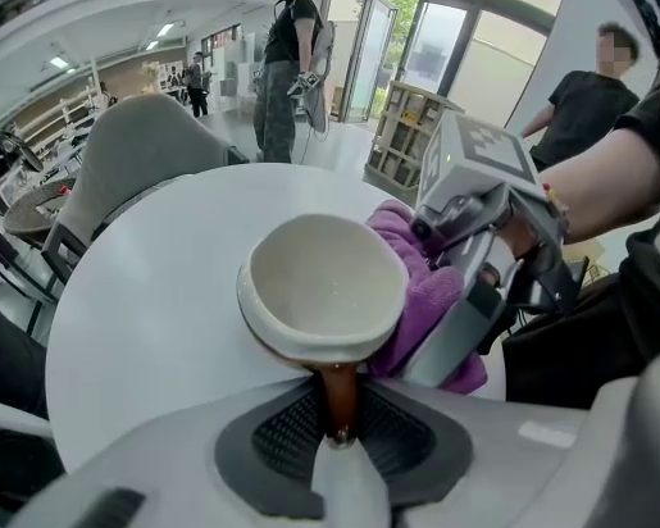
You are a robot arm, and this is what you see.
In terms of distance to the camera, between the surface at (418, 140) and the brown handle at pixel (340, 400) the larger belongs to the surface at (418, 140).
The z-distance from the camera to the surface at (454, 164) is 0.100 meters.
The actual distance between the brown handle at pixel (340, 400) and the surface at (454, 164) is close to 0.151 meters.
